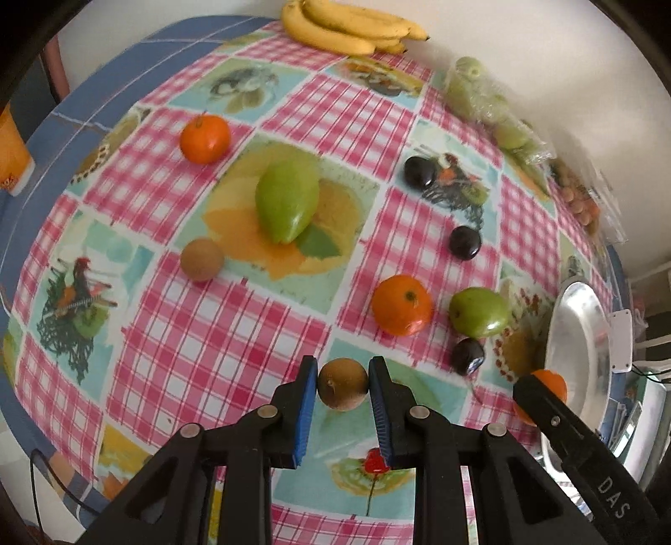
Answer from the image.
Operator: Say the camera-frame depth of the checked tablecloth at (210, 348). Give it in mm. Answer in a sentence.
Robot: The checked tablecloth at (210, 348) has a depth from the camera of 137 mm.
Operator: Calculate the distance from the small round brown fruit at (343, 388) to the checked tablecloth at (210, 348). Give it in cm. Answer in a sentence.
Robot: distance from the small round brown fruit at (343, 388) to the checked tablecloth at (210, 348) is roughly 8.3 cm
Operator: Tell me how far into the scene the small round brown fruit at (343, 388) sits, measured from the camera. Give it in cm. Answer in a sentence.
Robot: The distance from the camera to the small round brown fruit at (343, 388) is 11.2 cm.
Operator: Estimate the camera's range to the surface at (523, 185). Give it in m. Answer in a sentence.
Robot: The range from the camera to the surface at (523, 185) is 0.255 m.
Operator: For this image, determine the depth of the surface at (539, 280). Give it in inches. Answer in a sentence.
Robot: Relative to the camera, the surface at (539, 280) sits at a depth of 8.8 in.
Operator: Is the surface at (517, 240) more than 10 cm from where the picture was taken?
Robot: Yes.
